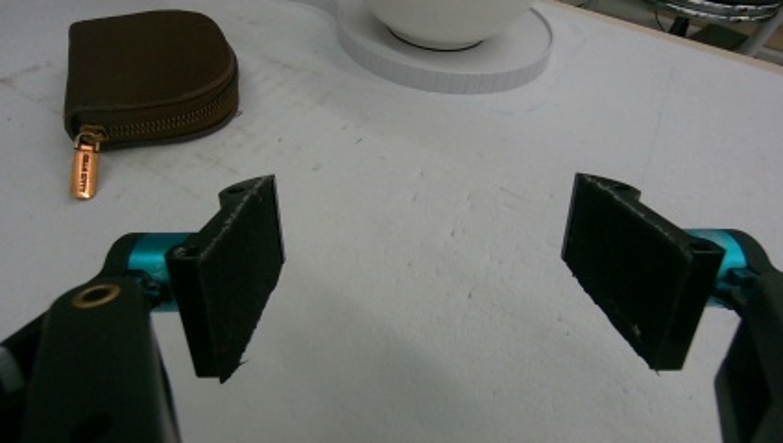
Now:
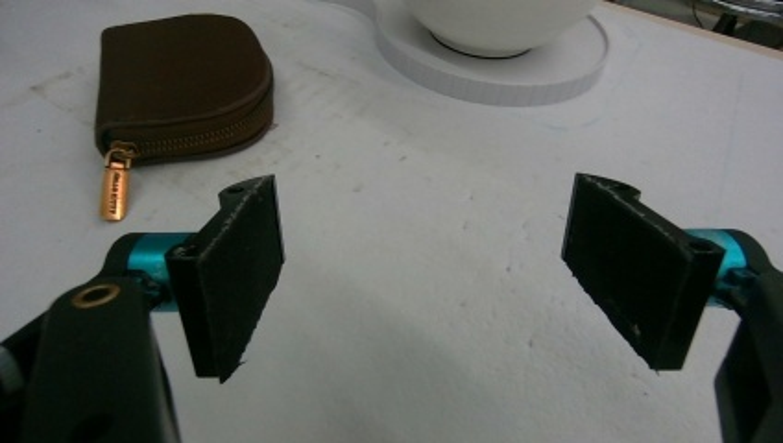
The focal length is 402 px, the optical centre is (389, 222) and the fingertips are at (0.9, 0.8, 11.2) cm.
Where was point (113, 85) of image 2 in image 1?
[82, 74]
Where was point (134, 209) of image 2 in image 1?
[104, 188]
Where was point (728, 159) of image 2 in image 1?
[656, 138]
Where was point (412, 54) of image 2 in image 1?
[371, 48]
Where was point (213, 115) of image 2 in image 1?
[179, 100]
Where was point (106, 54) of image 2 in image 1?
[74, 46]
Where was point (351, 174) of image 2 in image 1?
[311, 155]
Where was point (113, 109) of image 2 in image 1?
[82, 95]
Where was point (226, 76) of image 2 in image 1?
[191, 65]
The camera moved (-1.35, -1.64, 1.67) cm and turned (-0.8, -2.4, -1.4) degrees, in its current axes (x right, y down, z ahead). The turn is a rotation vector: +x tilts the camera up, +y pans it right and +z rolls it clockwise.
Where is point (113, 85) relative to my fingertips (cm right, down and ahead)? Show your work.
Match in image 1: (82, 74)
Lens distortion: small
Corrected for the turn = (82, 74) rotated by (0.8, 2.4, 1.4) degrees = (110, 65)
Parallax in y = 65 - 85 = -20 px
Pixels from centre = 65 - 222 = -157 px
Depth = (focal length × move down - pixels from centre × move ahead) / parallax = (402 × (-1.64) - (-157) × 1.67) / (-20) = (-659.28 - (-262.19)) / (-20) = -397.09 / (-20) = 19.9 cm
Right of the camera ≈ -13.8 cm
Down from the camera ≈ -6.9 cm
From the fingertips = (right, down, depth) - fingertips = (-13.8, -6.9, 19.9) - (0.9, 0.8, 11.2) = (-14.7, -7.7, 8.7) cm
Would closing now pinch that exact spot? no
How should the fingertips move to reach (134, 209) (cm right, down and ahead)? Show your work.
Match in image 1: (104, 188)
Lens distortion: small
Corrected for the turn = (104, 188) rotated by (0.8, 2.4, 1.4) degrees = (129, 177)
Parallax in y = 177 - 209 = -32 px
Pixels from centre = 177 - 222 = -45 px
Depth = (focal length × move down - pixels from centre × move ahead) / parallax = (402 × (-1.64) - (-45) × 1.67) / (-32) = (-659.28 - (-75.15)) / (-32) = -584.13 / (-32) = 18.3 cm
Right of the camera ≈ -11.8 cm
Down from the camera ≈ -0.6 cm
From the fingertips = (right, down, depth) - fingertips = (-11.8, -0.6, 18.3) - (0.9, 0.8, 11.2) = (-12.7, -1.4, 7.1) cm
Would closing now pinch that exact spot? no
